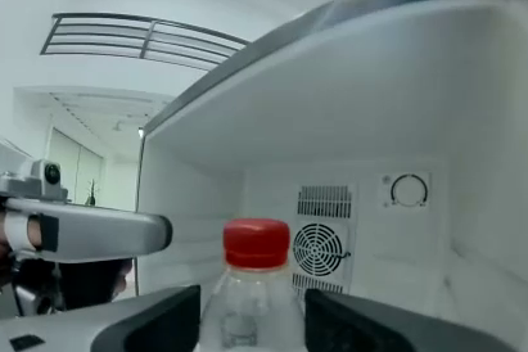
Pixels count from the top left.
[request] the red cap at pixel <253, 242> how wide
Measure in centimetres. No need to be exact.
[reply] approximately 3 cm
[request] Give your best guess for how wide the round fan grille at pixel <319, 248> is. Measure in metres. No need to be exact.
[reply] approximately 0.08 m
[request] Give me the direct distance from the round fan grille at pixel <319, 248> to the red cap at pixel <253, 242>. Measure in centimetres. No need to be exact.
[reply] approximately 23 cm
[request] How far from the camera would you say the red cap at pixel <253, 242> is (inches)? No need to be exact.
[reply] approximately 3 in
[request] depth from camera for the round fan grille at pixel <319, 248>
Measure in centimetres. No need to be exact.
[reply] approximately 27 cm
